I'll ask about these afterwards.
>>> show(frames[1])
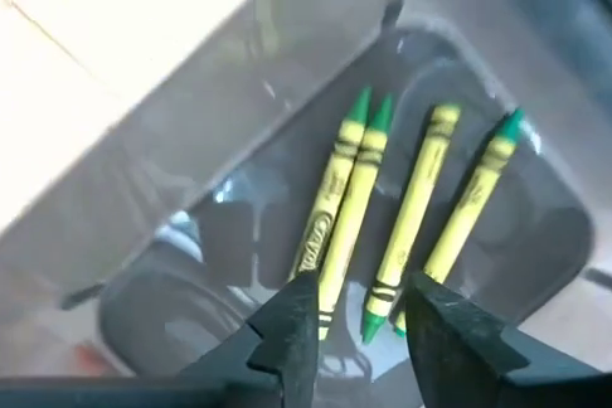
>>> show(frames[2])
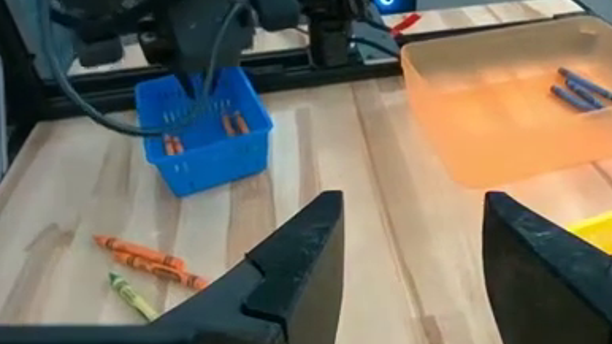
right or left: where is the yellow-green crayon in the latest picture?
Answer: Left
